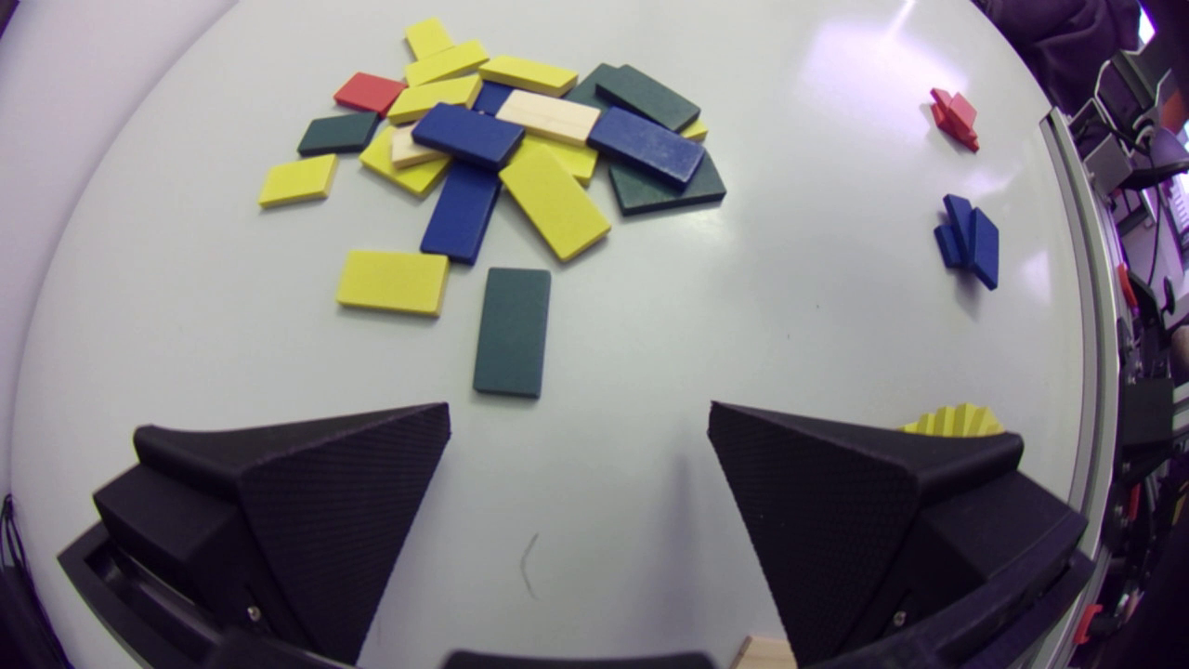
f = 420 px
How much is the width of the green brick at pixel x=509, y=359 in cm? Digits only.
2.1
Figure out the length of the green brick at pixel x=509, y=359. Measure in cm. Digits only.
4.2
